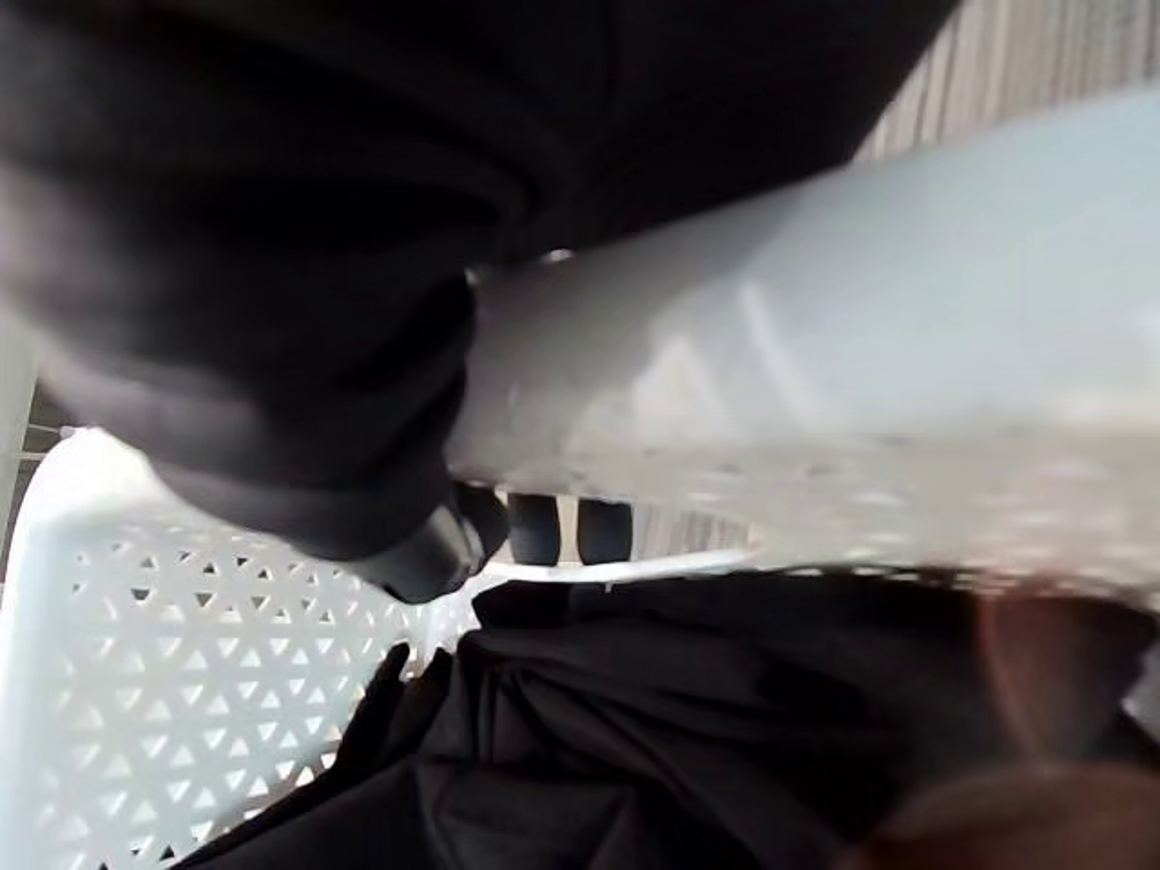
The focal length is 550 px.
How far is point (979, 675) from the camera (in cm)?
15.0
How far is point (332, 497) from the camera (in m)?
0.070
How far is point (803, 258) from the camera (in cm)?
5.8
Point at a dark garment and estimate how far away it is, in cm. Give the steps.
Pixel: (744, 720)
Endpoints: (352, 722), (1130, 722)
Size in the image = 1130 − 352 = 778 px
Real size ≈ 24.7 cm
Distance from the camera = focal length × real size / size in the image = 550 × 24.7 / 778 = 17.5 cm
